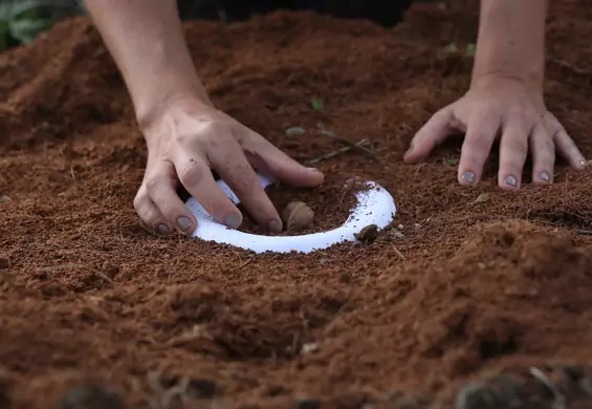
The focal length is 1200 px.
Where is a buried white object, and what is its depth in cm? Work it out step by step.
Pixel: (357, 220)
Endpoints: (192, 235), (393, 216)
Size in pixels = √((393 − 192)² + (235 − 216)²) = 202 px
True size ≈ 14.0 cm
Depth = focal length × true size ÷ size in pixels = 1200 × 14.0 ÷ 202 = 83.2 cm
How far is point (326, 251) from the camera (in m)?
0.807
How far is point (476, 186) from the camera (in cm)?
88.9
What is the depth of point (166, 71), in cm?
94.7
